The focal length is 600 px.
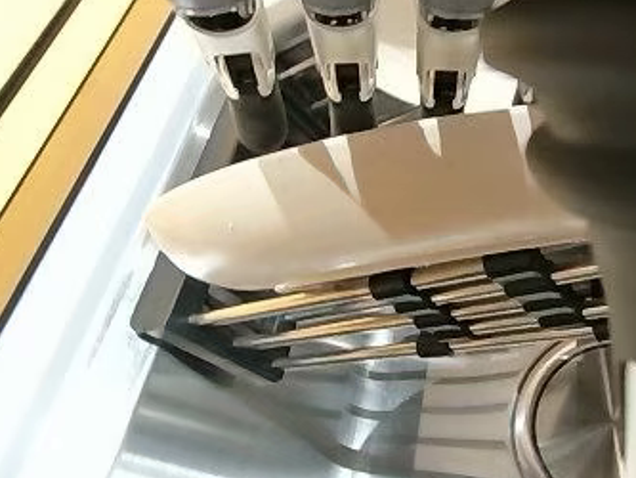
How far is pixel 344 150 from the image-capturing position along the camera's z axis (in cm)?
15.4

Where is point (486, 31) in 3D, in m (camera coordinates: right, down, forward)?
(0.018, -0.022, 0.065)

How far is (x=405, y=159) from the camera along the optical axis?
0.149 metres

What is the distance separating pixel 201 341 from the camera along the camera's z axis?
32.4 centimetres

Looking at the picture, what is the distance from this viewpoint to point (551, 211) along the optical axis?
5.54 inches

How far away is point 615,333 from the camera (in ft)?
0.229

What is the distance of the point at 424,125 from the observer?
0.484ft

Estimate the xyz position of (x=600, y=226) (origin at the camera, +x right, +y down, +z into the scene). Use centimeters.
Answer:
(3.0, -0.1, 6.2)

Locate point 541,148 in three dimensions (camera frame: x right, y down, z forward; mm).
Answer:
(25, -10, 66)

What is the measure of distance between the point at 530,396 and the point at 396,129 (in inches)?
11.44

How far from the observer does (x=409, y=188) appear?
0.149m

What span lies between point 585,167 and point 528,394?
356mm

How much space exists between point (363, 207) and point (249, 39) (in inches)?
1.85

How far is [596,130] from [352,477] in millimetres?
447

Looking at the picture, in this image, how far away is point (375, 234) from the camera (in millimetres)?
153

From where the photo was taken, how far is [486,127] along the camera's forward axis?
14.4cm
